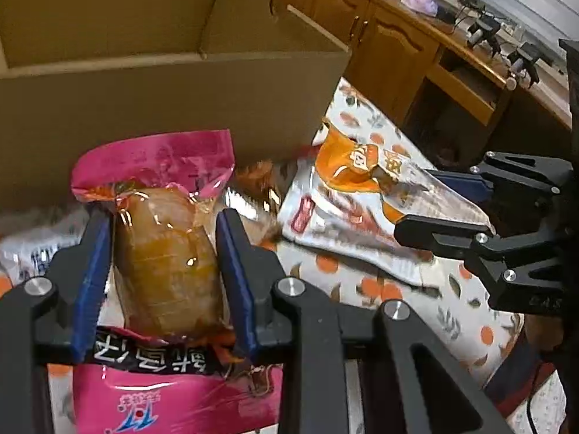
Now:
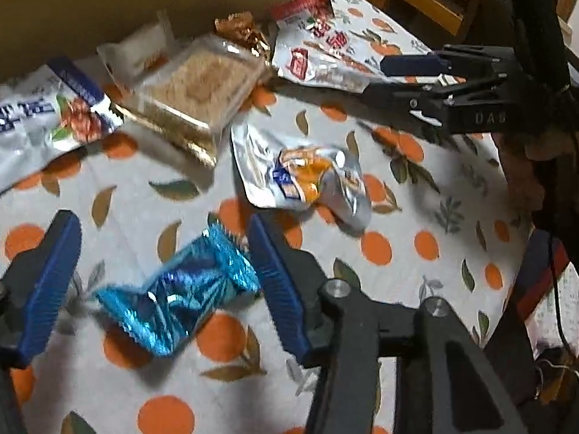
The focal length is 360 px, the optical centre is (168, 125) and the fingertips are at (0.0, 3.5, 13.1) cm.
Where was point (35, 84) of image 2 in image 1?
[72, 223]
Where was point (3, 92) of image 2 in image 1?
[45, 231]
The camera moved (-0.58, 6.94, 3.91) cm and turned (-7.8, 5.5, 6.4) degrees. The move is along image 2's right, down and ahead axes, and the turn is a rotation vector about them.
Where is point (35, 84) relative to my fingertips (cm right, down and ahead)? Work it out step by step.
In image 1: (72, 223)
Lens distortion: too large to triangulate
Depth by eye ≈ 19.7 cm
Right of the camera ≈ -7.7 cm
Down from the camera ≈ -2.4 cm
Offset = (right, down, depth) − fingertips = (-7.7, -2.4, 19.7) − (0.0, 3.5, 13.1) = (-7.7, -5.9, 6.6) cm
If I closed now, would that point be between the fingertips? no
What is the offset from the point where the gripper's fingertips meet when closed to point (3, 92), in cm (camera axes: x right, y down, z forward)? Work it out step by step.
In image 1: (45, 231)
Lens distortion: too large to triangulate
Depth by eye ≈ 18.4 cm
Right of the camera ≈ -9.1 cm
Down from the camera ≈ -1.8 cm
Offset = (right, down, depth) − fingertips = (-9.1, -1.8, 18.4) − (0.0, 3.5, 13.1) = (-9.1, -5.3, 5.3) cm
If I closed now, would that point be between the fingertips? no
